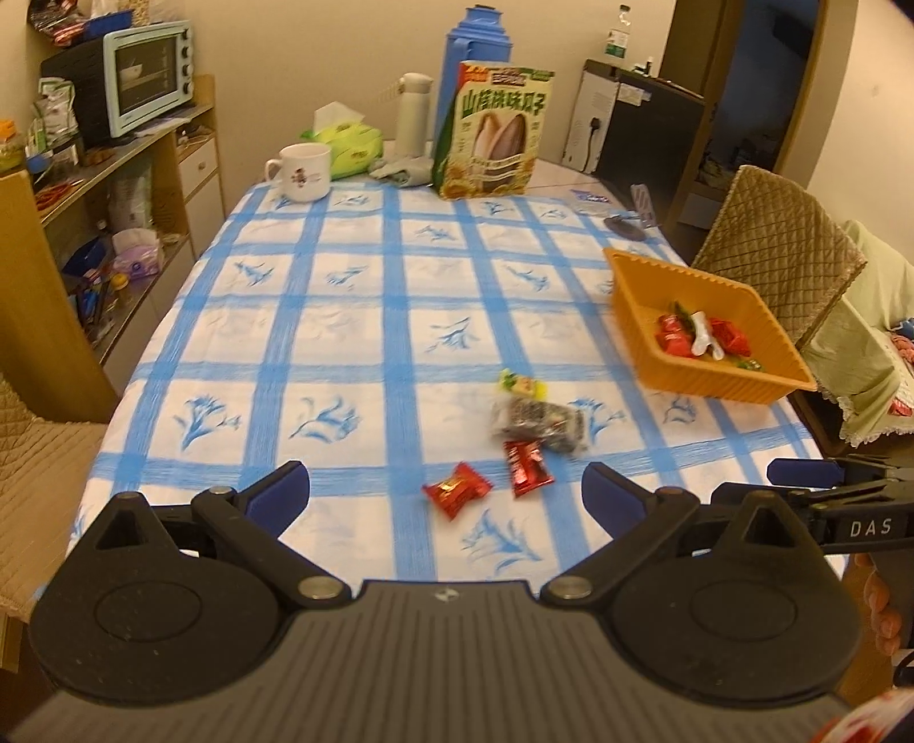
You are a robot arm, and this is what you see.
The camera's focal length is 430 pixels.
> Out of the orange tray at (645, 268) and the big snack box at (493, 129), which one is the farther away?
The big snack box.
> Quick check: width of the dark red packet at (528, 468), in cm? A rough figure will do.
I'd estimate 3 centimetres.
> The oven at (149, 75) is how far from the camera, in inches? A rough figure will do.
Roughly 31 inches from the viewpoint.
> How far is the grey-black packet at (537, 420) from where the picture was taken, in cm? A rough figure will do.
Approximately 35 centimetres.
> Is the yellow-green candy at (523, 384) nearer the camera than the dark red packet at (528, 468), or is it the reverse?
The dark red packet is the nearer one.
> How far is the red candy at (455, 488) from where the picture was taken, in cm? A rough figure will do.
The camera is 30 centimetres from the red candy at (455, 488).
